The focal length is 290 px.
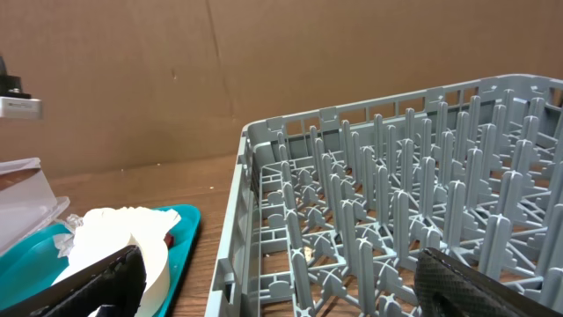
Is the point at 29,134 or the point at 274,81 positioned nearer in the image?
the point at 274,81

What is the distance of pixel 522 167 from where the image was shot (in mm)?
358

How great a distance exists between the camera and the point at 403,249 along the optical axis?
0.958 ft

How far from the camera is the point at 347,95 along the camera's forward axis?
1.918 ft

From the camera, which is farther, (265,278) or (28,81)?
(28,81)

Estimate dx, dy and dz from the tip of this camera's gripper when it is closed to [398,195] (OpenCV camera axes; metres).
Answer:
(0.117, 0.002, 0.185)

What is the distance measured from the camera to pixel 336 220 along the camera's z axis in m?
0.350

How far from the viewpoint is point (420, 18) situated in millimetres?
516

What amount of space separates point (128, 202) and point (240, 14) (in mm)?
411

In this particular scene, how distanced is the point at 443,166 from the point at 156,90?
550mm

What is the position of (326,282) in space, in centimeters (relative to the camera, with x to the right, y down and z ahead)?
(4.5, 11.6, 26.5)

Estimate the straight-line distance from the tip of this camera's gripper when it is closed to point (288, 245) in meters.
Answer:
0.263

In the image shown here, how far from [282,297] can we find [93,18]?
0.605 m

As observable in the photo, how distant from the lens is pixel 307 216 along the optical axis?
38.7 centimetres

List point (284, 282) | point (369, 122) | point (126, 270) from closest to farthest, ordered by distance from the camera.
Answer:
point (126, 270), point (284, 282), point (369, 122)

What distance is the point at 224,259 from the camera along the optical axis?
22.0cm

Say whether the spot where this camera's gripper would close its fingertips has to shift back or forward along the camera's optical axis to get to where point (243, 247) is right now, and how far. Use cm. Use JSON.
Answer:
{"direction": "forward", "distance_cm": 18.0}

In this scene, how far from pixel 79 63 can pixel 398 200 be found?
0.657 meters

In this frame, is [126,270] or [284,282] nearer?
[126,270]

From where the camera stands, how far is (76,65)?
588 mm

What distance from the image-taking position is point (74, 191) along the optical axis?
62.9 cm

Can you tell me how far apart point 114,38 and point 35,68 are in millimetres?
198

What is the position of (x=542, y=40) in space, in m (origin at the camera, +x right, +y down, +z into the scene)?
(0.485, -0.216, 0.522)

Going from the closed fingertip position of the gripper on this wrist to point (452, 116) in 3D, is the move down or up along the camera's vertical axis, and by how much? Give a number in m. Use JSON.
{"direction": "up", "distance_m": 0.103}

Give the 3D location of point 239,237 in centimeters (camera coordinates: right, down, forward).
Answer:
(-3.7, 7.6, 27.1)

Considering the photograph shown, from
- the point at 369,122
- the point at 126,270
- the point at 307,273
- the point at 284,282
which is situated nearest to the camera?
the point at 126,270

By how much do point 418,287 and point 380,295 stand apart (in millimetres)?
205
